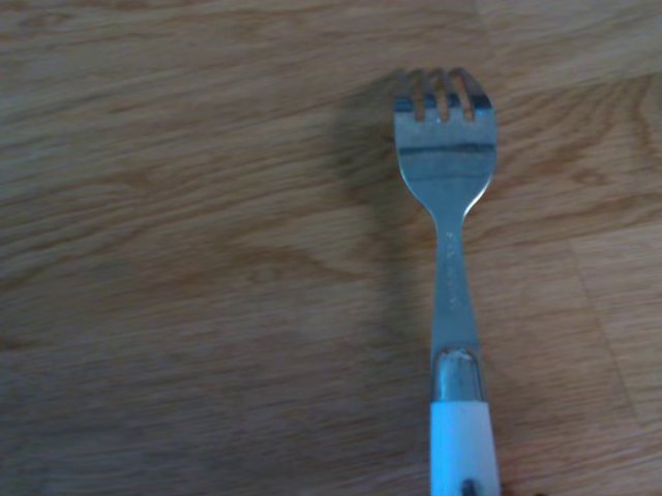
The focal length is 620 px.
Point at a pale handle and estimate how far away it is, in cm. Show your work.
Pixel: (462, 455)
Edge pixels: (430, 448), (494, 448)
Span in the image = 494 - 430 = 64 px
Real span ≈ 1.4 cm
Depth = focal length * real span / span in the image = 620 * 1.4 / 64 = 13.6 cm
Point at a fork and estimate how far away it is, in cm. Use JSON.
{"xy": [447, 155], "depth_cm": 17.1}
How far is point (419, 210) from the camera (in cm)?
18.4
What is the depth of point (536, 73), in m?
0.204
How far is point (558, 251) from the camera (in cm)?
17.7
